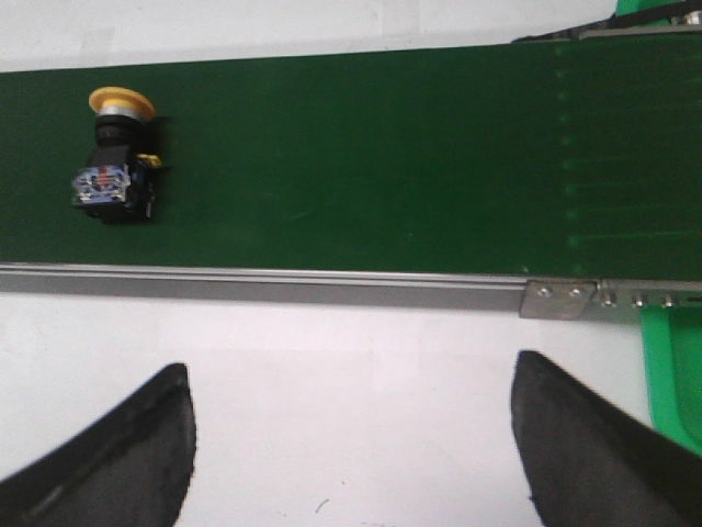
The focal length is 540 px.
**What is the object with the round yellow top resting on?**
It is resting on a dark green surface that looks like a conveyor belt.

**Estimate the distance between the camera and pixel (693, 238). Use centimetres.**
27.2

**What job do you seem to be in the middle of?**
I seem to be sorting or picking up parts from a conveyor belt.

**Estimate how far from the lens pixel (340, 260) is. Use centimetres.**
30.6

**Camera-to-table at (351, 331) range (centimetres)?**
36.1

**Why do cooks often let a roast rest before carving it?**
Resting helps the meat hold on to its juices when it is cut.

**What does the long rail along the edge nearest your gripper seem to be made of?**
It seems to be made of metal, probably aluminium.

